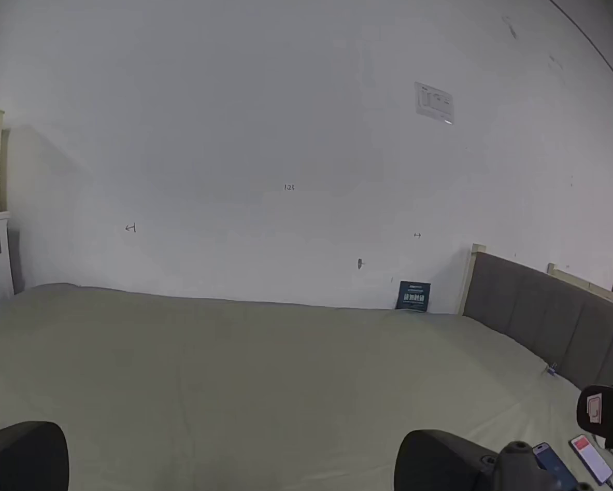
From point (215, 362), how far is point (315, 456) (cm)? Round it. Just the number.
30
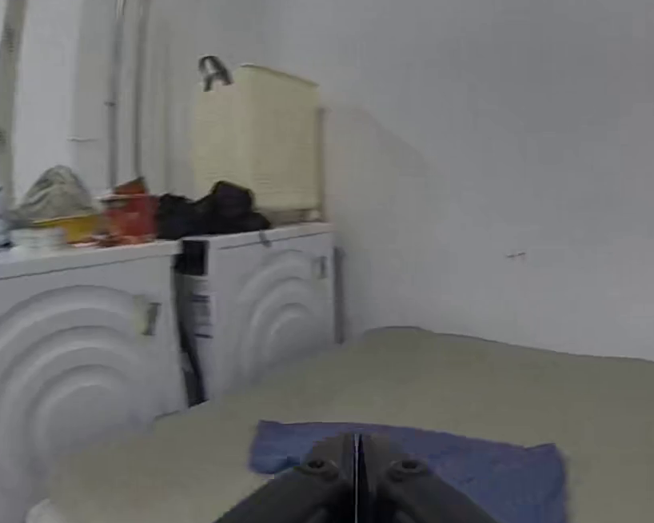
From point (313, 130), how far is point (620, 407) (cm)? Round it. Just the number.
120
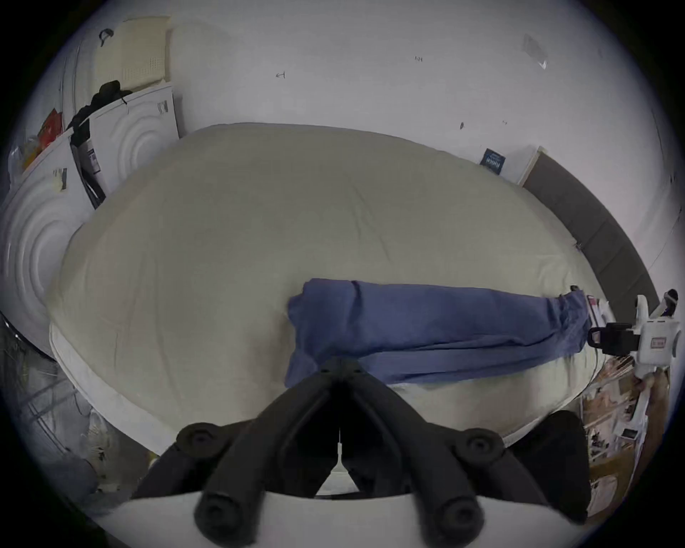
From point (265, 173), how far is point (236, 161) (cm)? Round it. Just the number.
14
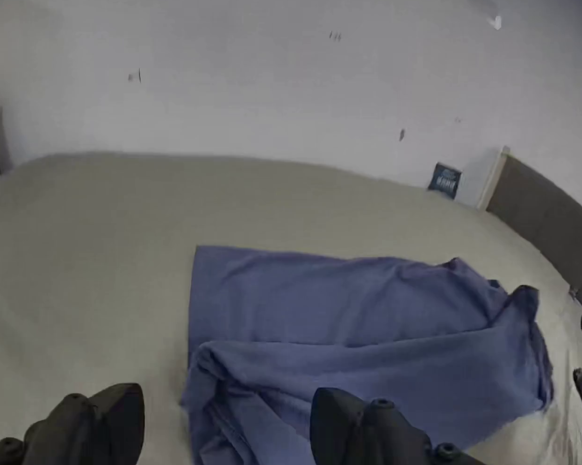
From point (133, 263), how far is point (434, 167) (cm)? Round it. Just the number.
111
